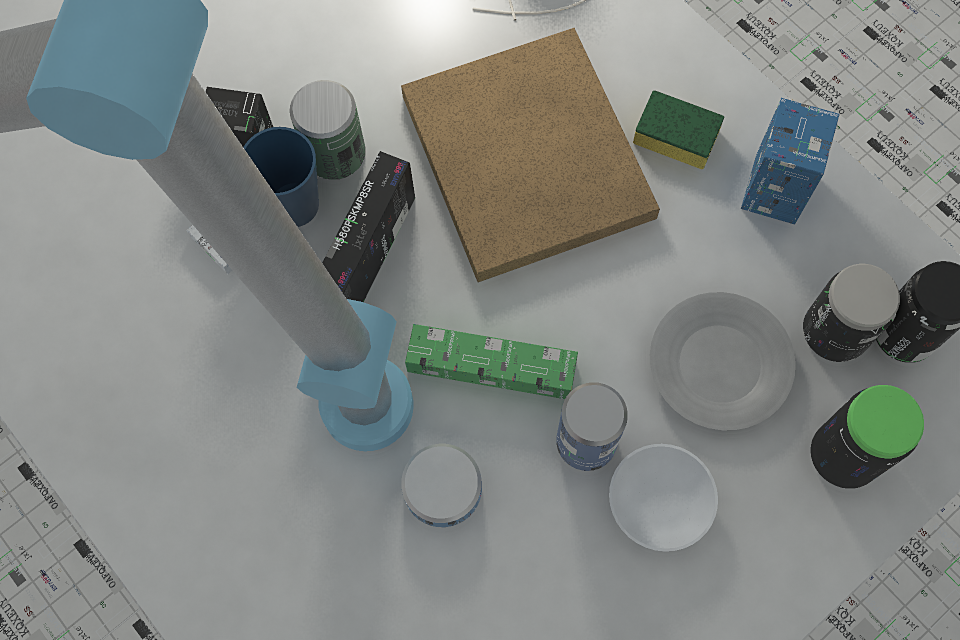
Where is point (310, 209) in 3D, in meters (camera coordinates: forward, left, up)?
(1.348, 0.195, 0.127)

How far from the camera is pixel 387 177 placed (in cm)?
129.3

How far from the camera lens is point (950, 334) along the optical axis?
1.219 meters

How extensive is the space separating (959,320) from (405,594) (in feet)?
2.076

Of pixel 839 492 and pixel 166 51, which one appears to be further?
pixel 839 492

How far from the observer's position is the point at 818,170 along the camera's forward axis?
1.245 meters

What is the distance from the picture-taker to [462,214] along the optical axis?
1346mm

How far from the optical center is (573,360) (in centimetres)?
127.7

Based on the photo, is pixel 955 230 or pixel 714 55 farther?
pixel 955 230

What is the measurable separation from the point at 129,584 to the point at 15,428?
0.223 meters

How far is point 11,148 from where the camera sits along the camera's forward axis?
4.648 ft

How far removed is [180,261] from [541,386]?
447mm

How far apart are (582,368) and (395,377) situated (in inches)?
8.26

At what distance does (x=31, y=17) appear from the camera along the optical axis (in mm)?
1479

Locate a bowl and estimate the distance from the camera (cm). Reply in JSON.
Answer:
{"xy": [663, 497], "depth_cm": 125.8}

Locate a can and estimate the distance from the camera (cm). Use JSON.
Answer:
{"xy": [441, 485], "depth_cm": 123.5}

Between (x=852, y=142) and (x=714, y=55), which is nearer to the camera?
(x=714, y=55)

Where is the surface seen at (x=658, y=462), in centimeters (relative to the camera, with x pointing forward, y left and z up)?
(126.5, -19.2, -15.4)

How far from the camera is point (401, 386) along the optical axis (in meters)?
1.272
